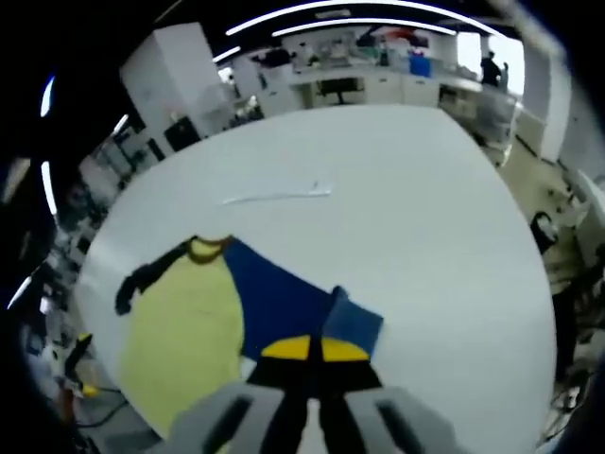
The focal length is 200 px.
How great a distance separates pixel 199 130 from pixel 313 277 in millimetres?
2771

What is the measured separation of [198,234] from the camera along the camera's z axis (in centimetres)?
42.3

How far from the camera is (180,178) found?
0.690 metres

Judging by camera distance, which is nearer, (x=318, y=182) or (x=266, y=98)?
(x=318, y=182)

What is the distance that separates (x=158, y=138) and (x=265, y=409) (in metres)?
3.470

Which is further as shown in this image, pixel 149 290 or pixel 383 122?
pixel 383 122

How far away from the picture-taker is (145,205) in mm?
672

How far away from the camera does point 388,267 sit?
10.77 inches

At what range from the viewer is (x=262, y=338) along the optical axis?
0.251m

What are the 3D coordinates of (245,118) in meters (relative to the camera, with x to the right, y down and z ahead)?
(-0.890, -1.738, 2.181)

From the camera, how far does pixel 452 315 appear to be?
0.680 feet

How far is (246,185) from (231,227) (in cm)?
14.2

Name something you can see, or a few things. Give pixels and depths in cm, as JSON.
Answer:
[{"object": "blue sleeve", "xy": [284, 303], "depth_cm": 27.5}, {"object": "white strip", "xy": [274, 196], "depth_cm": 42.4}, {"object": "black sleeve", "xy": [149, 272], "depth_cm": 36.2}]

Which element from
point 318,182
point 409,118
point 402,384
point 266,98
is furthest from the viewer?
point 266,98

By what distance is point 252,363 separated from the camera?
0.773 feet

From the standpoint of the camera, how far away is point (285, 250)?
334 mm

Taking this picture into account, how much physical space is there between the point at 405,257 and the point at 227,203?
417 millimetres

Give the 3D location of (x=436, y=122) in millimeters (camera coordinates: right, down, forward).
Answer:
(454, -450, 508)
